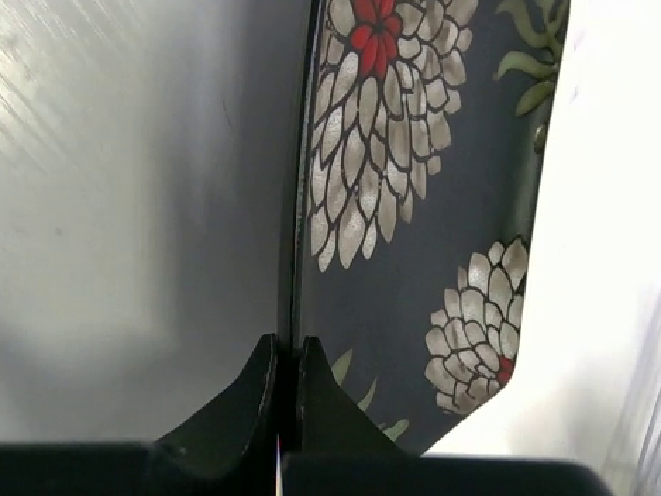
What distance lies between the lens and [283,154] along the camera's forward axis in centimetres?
18.5

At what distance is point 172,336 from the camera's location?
16.7cm

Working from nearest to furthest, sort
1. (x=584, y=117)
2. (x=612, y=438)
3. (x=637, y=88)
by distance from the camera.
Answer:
(x=584, y=117) → (x=637, y=88) → (x=612, y=438)

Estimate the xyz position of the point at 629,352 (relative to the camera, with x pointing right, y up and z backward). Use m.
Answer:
(0.226, -0.080, -0.417)

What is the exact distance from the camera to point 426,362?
8.42 inches

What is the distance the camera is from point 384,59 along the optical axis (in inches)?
6.96

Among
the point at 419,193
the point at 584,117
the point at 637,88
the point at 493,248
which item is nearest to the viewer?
the point at 419,193

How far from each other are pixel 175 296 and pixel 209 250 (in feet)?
0.058

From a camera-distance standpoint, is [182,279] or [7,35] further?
[182,279]

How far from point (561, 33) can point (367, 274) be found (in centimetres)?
14.9

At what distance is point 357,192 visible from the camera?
0.173 m

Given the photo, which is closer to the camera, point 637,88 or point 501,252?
point 501,252

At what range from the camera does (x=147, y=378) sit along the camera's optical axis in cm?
16.4

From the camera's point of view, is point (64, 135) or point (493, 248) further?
point (493, 248)

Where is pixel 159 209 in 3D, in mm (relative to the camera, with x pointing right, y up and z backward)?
(-49, 11, -159)

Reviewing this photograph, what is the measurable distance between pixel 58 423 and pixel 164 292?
0.046m

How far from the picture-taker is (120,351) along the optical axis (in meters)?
0.157

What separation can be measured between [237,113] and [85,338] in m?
0.080

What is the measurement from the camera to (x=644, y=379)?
1.477 feet

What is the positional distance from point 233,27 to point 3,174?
0.252 feet

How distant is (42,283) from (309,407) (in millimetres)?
88

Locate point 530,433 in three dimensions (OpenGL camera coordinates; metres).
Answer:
(0.122, -0.113, -0.332)

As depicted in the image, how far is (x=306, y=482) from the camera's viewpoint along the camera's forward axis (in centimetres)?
3.3
